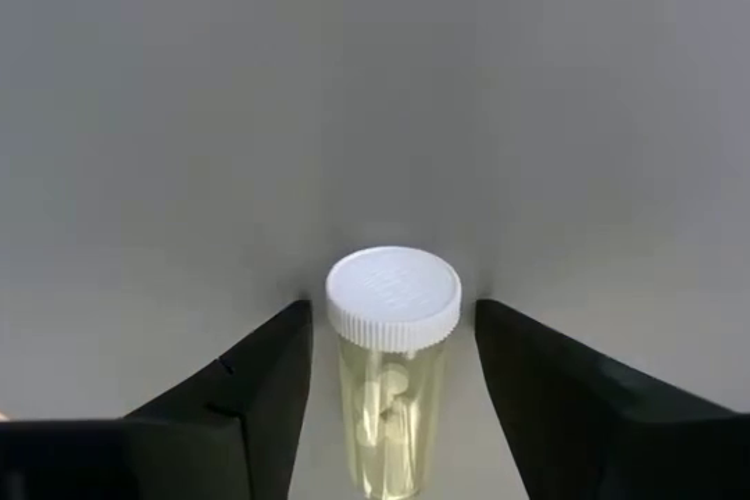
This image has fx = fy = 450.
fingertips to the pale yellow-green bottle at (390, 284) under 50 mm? yes
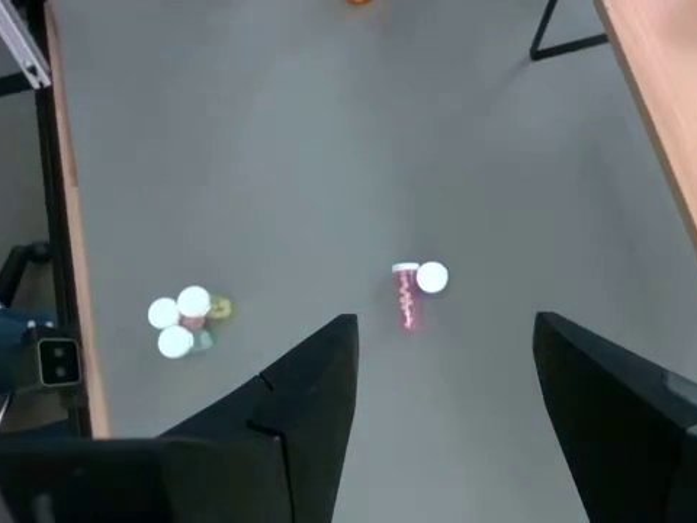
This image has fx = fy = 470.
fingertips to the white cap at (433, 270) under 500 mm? yes
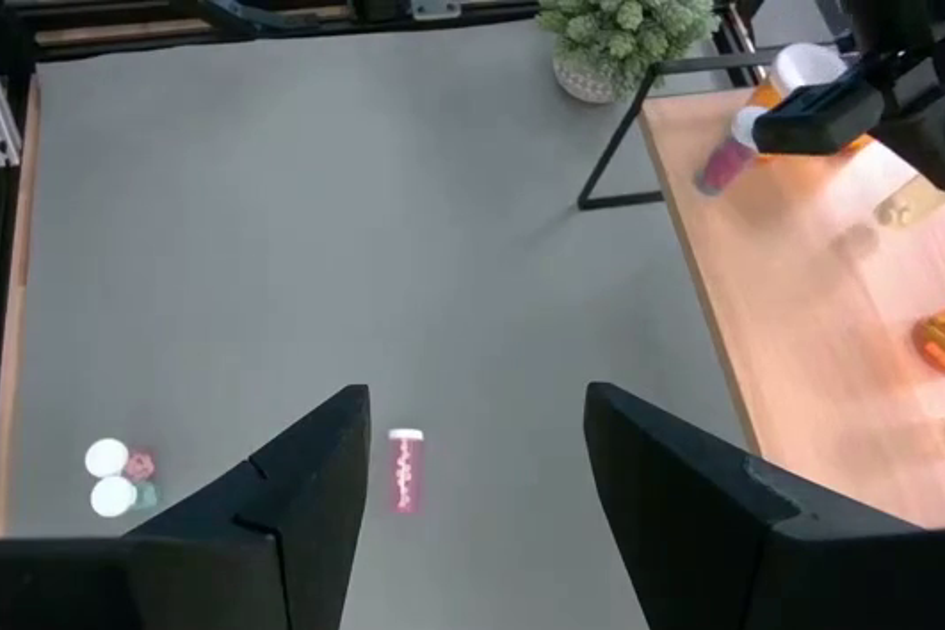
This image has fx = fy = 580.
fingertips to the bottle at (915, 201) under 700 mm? yes
